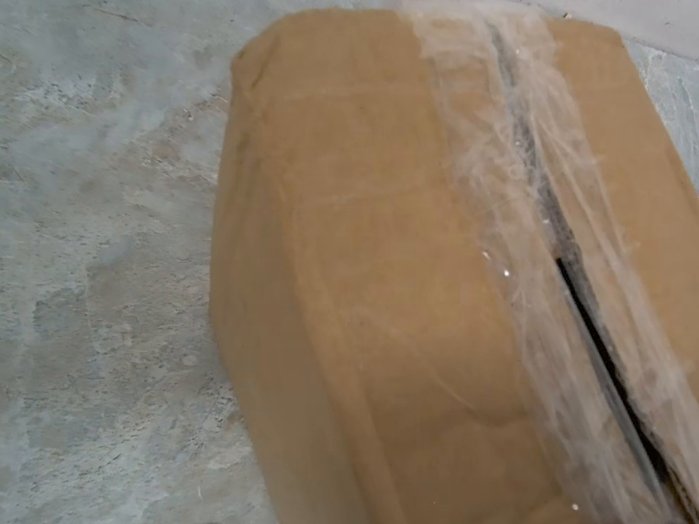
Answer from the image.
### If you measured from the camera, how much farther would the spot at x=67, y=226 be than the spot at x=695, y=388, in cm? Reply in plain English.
About 14.1 cm.

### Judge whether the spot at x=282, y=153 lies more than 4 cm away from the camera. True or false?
true

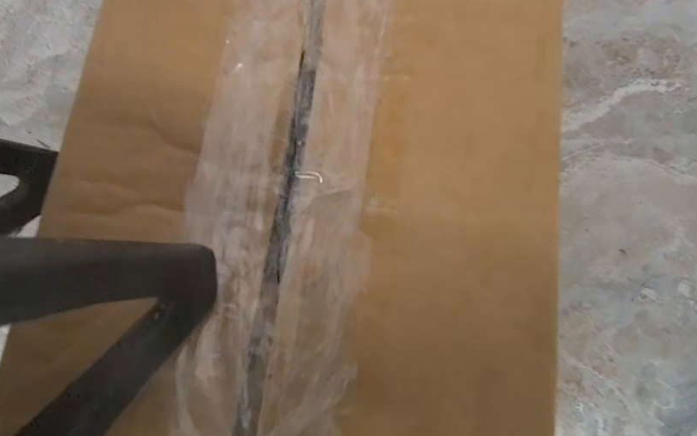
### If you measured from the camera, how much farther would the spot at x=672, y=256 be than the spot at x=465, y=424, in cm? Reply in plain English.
About 16.8 cm.

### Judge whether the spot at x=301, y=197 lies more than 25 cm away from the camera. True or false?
false

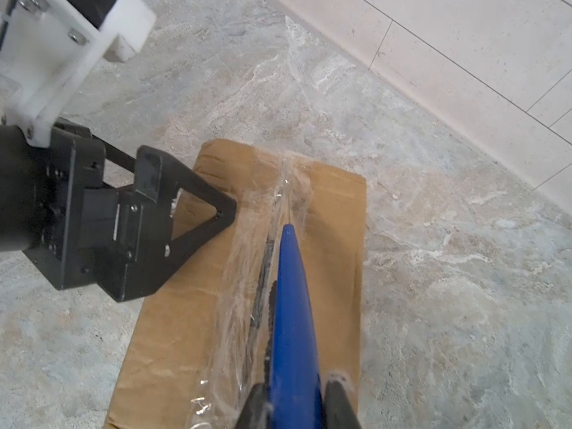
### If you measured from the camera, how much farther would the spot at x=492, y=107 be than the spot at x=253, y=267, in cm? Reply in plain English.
About 30.2 cm.

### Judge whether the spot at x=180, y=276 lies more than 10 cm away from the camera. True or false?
true

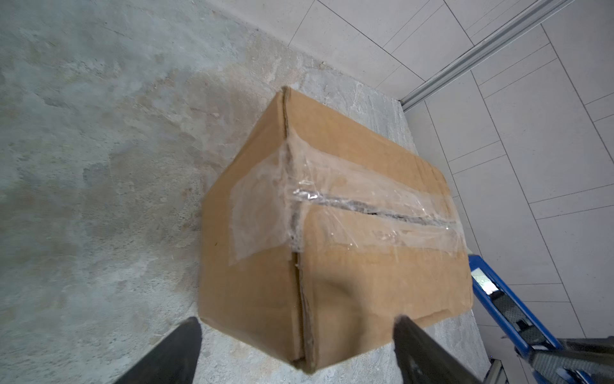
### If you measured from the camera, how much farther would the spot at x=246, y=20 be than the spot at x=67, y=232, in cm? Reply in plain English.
About 21.0 cm.

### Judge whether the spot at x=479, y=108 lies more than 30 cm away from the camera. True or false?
true

